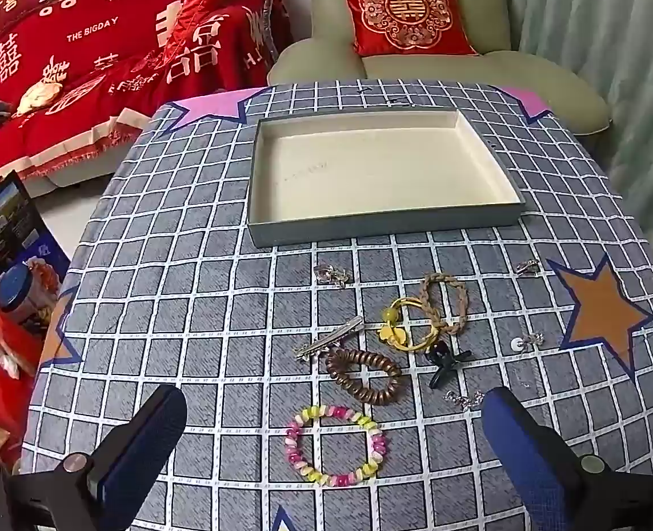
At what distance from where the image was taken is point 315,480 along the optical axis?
0.218 m

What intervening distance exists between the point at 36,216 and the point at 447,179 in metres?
0.743

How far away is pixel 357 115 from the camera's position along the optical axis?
0.475 metres

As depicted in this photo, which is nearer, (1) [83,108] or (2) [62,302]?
(2) [62,302]

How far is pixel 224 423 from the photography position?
0.249 meters

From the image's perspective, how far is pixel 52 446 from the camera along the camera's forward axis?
0.735ft

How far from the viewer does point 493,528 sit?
7.19 inches

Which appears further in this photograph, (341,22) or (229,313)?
(341,22)

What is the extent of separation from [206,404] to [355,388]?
0.122 metres

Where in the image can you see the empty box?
(491, 167)

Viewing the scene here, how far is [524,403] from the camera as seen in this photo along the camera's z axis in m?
0.241

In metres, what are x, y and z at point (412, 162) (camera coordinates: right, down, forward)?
(0.112, -0.135, 0.438)

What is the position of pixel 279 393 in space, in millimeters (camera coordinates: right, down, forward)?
(-37, 101, 264)

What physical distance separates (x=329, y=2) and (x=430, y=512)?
1.477 meters

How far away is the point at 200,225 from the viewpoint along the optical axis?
1.266ft

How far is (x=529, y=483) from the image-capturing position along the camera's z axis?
0.066 meters

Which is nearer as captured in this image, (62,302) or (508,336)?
(508,336)

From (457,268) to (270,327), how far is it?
7.37 inches
